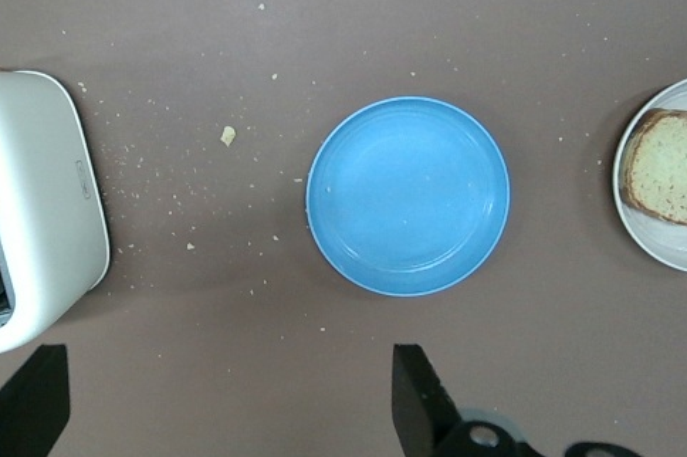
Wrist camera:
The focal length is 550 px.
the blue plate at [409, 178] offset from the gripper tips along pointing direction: 38.9 cm
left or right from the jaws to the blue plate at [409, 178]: right
